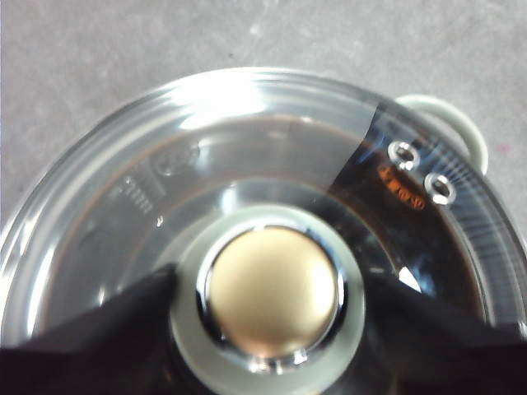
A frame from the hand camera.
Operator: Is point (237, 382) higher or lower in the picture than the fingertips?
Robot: Lower
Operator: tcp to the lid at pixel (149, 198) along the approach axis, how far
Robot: 0.062 m
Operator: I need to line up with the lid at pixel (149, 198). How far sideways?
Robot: Left 0.061 m
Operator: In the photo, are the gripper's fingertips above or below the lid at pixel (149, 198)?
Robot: Below
